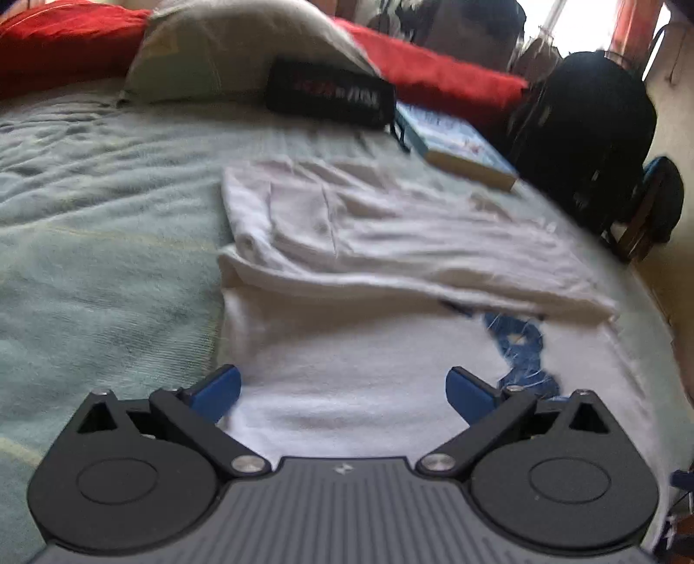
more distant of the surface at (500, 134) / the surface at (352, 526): the surface at (500, 134)
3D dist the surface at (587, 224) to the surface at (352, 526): 30.7 inches
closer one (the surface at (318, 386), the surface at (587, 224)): the surface at (318, 386)
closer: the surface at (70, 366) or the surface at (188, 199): the surface at (70, 366)
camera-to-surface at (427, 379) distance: 6.9 inches
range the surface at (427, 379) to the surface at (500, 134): 28.8 inches
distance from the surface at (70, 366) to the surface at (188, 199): 6.1 inches
